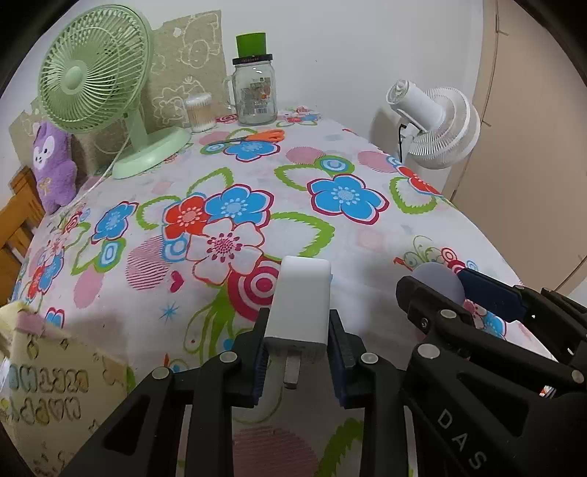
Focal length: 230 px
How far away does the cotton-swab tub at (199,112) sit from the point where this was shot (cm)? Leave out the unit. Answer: 35.1
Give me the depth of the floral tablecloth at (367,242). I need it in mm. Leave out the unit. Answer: 184
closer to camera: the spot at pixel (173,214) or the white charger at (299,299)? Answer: white charger at (299,299)
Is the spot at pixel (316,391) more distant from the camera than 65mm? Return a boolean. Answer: true
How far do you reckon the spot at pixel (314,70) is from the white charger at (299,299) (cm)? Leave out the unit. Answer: 60.0
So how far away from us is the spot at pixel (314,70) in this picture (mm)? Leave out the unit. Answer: 432
